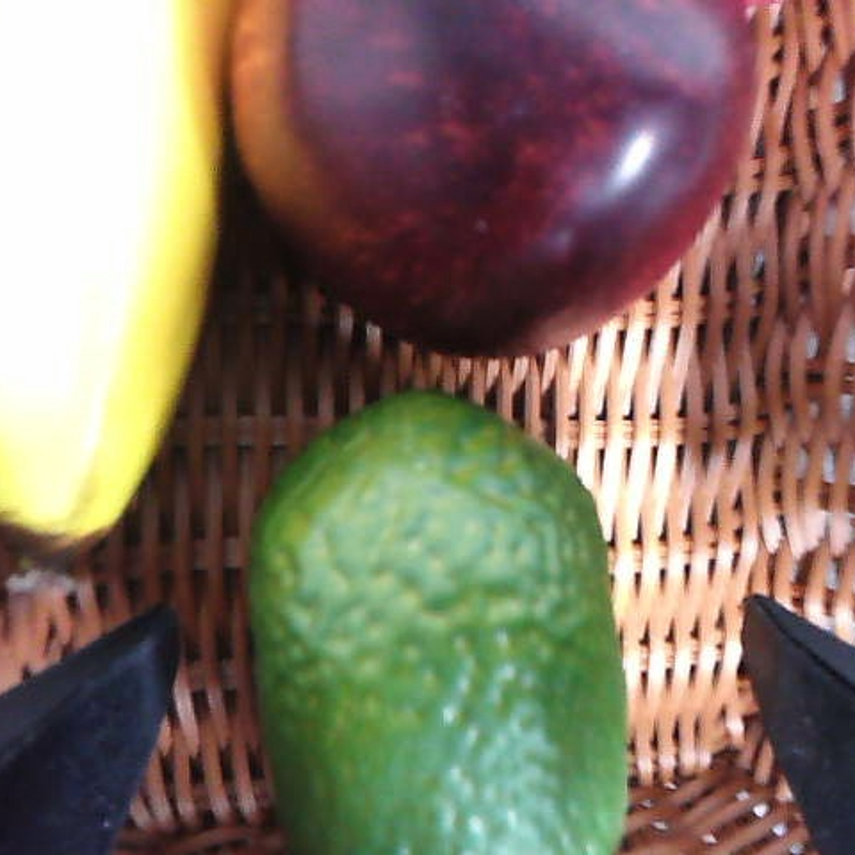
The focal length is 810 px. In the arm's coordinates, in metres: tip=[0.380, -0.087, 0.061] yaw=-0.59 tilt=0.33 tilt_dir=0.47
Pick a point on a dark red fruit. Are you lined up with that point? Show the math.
Dark red fruit: at (487, 161)
Where the gripper would land: (470, 622)
Error right in the picture ≈ -0.005 m, ignoring height (the point only appears right of the landing spot because of the viewpoint)
Error up in the picture ≈ 0.061 m
Picture right, in the arm's axes = (cos(yaw), sin(yaw)) = (cos(-0.59), sin(-0.59)) = (0.831, -0.556)
Picture up, in the arm's axes = (-sin(yaw), cos(yaw)) = (0.556, 0.831)
Move = error right × picture right + error up × picture up = -0.005 × (0.831, -0.556) + 0.061 × (0.556, 0.831) = (0.030, 0.053) m
Goal = tip + move = (0.380, -0.087) + (0.030, 0.053) = (0.410, -0.034) m
Distance to move = √(0.030² + 0.053²) = 0.061 m
Lined up (within 0.02 m)? 0.061 ≥ 0.02, so no
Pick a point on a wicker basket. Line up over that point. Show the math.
Wicker basket: at (807, 357)
Where the gripper would land: (470, 622)
Error right in the picture ≈ 0.066 m
Error up in the picture ≈ 0.040 m
Picture right, in the arm's axes = (cos(yaw), sin(yaw)) = (cos(-0.59), sin(-0.59)) = (0.831, -0.556)
Picture up, in the arm's axes = (-sin(yaw), cos(yaw)) = (0.556, 0.831)
Move = error right × picture right + error up × picture up = 0.066 × (0.831, -0.556) + 0.040 × (0.556, 0.831) = (0.077, -0.003) m
Goal = tip + move = (0.380, -0.087) + (0.077, -0.003) = (0.457, -0.090) m
Distance to move = √(0.077² + (-0.003)²) = 0.077 m
Lined up already (within 0.02 m)? 0.077 ≥ 0.02, so no
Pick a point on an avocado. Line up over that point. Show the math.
Avocado: at (435, 537)
Where the gripper would land: (470, 622)
Error right in the picture ≈ -0.009 m
Error up in the picture ≈ 0.019 m
Picture right, in the arm's axes = (cos(yaw), sin(yaw)) = (cos(-0.59), sin(-0.59)) = (0.831, -0.556)
Picture up, in the arm's axes = (-sin(yaw), cos(yaw)) = (0.556, 0.831)
Move = error right × picture right + error up × picture up = -0.009 × (0.831, -0.556) + 0.019 × (0.556, 0.831) = (0.003, 0.021) m
Goal = tip + move = (0.380, -0.087) + (0.003, 0.021) = (0.383, -0.066) m
Distance to move = √(0.003² + 0.021²) = 0.021 m
Lined up already (within 0.02 m)? 0.021 ≥ 0.02, so no
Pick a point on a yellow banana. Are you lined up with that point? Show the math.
Yellow banana: at (50, 250)
Where the gripper would land: (470, 622)
Error right in the picture ≈ -0.054 m
Error up in the picture ≈ 0.053 m
Picture right, in the arm's axes = (cos(yaw), sin(yaw)) = (cos(-0.59), sin(-0.59)) = (0.831, -0.556)
Picture up, in the arm's axes = (-sin(yaw), cos(yaw)) = (0.556, 0.831)
Move = error right × picture right + error up × picture up = -0.054 × (0.831, -0.556) + 0.053 × (0.556, 0.831) = (-0.015, 0.074) m
Goal = tip + move = (0.380, -0.087) + (-0.015, 0.074) = (0.365, -0.013) m
Distance to move = √((-0.015)² + 0.074²) = 0.076 m
Lined up (within 0.02 m)? 0.076 ≥ 0.02, so no
